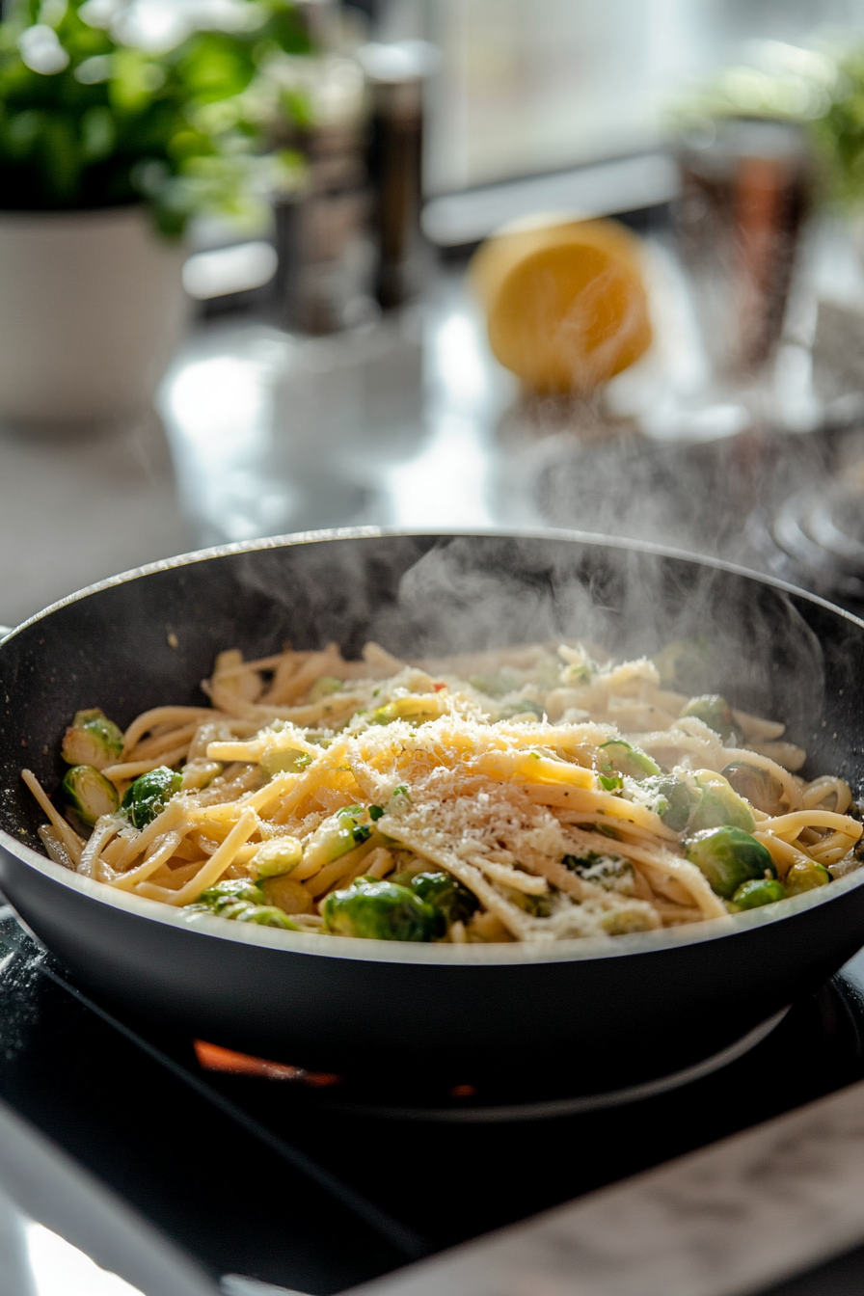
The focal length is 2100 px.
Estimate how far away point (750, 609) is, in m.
0.797
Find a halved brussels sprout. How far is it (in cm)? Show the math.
Position in the image: (380, 912)
Opposite edges: (321, 906), (440, 919)
Size in pixels = √((440 - 321)² + (919 - 906)²) = 120 px
Physical size ≈ 3.6 cm
Depth = focal length × physical size / size in pixels = 2100 × 3.6 / 120 = 63.0 cm
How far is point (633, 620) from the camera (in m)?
0.849
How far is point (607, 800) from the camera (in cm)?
68.2
